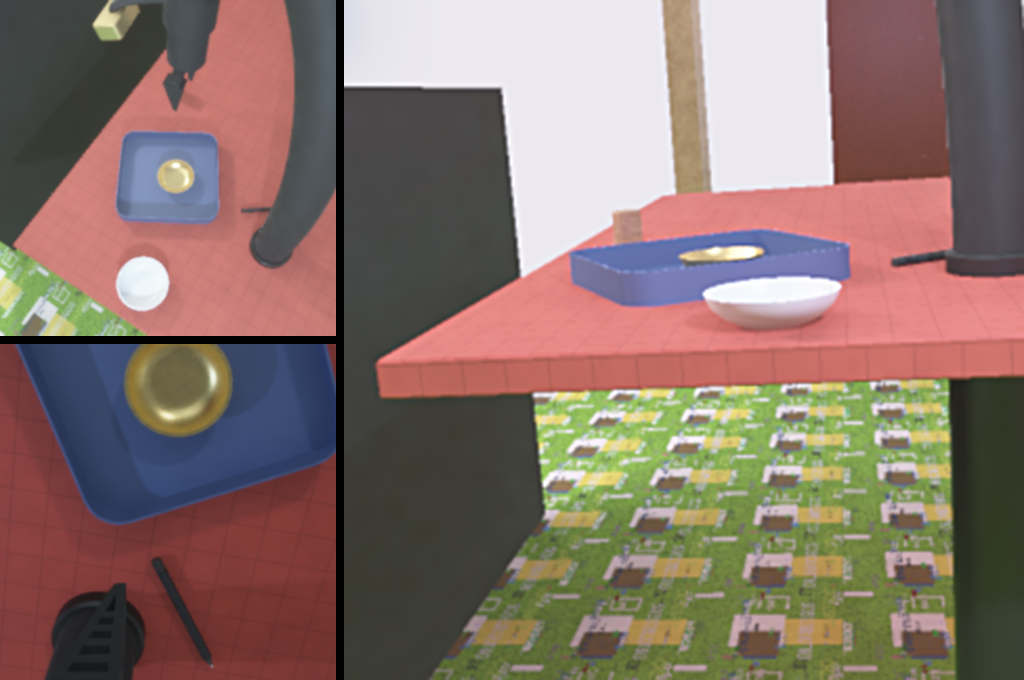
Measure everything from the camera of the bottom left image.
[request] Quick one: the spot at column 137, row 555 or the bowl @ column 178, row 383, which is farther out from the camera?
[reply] the spot at column 137, row 555
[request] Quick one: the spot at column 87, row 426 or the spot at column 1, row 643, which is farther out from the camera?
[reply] the spot at column 1, row 643
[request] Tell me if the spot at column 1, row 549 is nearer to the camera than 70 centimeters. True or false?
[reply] true
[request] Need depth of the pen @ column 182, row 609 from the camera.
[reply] 51.8 centimeters
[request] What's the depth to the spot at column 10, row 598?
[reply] 52.8 centimeters
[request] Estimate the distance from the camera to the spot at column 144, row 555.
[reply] 50.6 centimeters
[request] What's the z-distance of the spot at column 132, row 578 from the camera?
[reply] 51.7 centimeters
